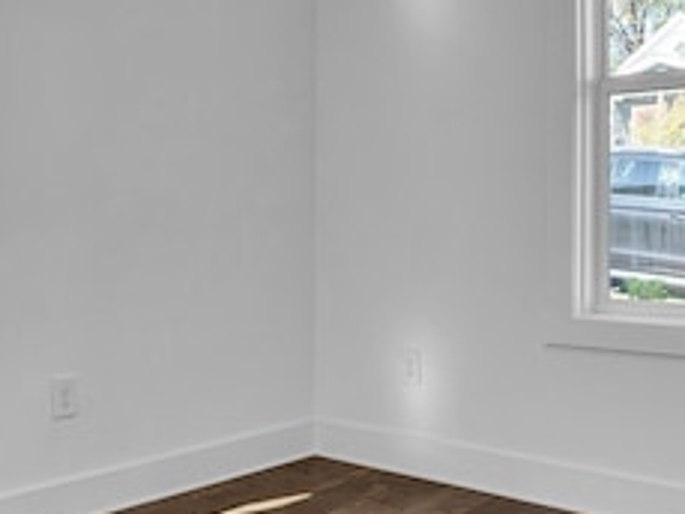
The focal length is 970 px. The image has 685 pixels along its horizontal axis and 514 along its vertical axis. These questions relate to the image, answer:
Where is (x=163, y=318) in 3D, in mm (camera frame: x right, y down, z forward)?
(-653, 221, 3497)

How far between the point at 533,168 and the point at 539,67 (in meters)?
0.36

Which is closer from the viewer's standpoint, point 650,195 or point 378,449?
point 650,195

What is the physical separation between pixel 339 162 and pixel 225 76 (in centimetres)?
63

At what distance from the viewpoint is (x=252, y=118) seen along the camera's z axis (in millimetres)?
3827

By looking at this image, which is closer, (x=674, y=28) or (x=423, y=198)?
(x=674, y=28)

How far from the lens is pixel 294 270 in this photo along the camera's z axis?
159 inches

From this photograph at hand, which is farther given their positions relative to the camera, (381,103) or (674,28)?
(381,103)

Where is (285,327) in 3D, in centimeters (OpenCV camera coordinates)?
(-24, 29, 399)

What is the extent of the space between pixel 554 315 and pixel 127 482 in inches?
62.7

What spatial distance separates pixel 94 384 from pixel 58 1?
128cm

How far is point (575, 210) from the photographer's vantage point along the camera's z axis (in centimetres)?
337

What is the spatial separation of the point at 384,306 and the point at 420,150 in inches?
25.1

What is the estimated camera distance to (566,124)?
336 cm

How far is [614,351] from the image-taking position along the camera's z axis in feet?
10.8

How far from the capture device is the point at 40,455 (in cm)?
311

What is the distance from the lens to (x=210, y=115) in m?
3.65

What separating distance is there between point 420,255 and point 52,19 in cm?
162

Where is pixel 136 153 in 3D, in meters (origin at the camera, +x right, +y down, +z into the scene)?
(-0.73, -0.36, 3.38)

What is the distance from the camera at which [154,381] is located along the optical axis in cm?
347

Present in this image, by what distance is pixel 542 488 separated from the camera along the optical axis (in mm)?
3442
